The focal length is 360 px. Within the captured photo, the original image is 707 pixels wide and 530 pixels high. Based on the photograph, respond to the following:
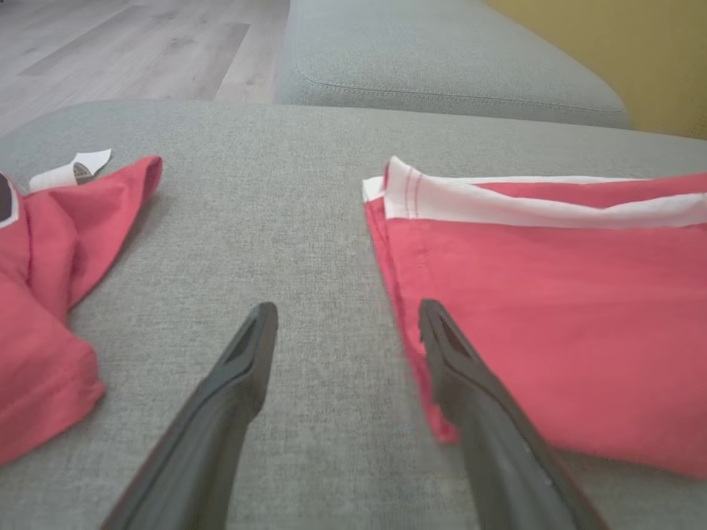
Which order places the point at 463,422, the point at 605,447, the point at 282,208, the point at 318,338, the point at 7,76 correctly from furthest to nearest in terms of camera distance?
the point at 7,76 > the point at 282,208 > the point at 318,338 > the point at 605,447 > the point at 463,422

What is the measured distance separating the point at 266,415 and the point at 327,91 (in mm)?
469

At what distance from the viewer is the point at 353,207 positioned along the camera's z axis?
8.22 inches

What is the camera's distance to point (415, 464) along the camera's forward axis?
11.9 cm

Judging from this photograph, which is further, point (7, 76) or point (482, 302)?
point (7, 76)

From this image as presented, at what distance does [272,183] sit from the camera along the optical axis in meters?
0.221

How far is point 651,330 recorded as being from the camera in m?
0.141

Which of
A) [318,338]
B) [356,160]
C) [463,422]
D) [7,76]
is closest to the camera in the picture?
[463,422]

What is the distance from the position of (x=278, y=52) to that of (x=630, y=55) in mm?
1455

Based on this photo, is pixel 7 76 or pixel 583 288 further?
pixel 7 76

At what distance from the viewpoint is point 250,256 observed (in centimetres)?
17.6

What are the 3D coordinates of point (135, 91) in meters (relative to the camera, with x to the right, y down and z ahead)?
(-0.741, -0.590, 1.211)

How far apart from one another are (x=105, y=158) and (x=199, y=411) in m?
0.230

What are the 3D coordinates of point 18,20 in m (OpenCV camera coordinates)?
(-1.678, -1.235, 1.713)

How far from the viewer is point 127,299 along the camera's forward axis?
153 millimetres

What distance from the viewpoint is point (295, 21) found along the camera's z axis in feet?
2.401

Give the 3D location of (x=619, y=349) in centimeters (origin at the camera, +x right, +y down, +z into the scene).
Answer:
(10.0, 3.2, 13.4)

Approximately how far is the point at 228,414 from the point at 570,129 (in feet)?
1.277

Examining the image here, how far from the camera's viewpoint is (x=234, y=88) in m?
1.309

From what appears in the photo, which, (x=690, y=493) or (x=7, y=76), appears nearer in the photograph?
(x=690, y=493)

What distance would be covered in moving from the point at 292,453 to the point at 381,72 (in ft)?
1.681

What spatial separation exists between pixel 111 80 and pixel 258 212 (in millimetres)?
1469

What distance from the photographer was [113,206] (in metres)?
0.181
